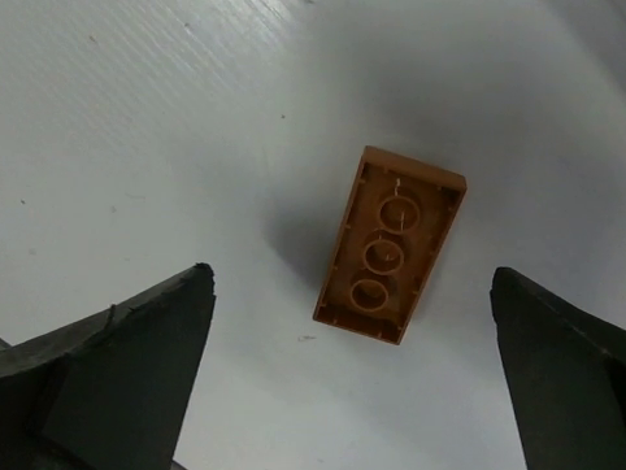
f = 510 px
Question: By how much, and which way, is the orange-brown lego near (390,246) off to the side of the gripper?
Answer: right by 1.2 centimetres

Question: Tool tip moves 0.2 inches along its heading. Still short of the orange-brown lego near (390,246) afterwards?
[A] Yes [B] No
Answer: A

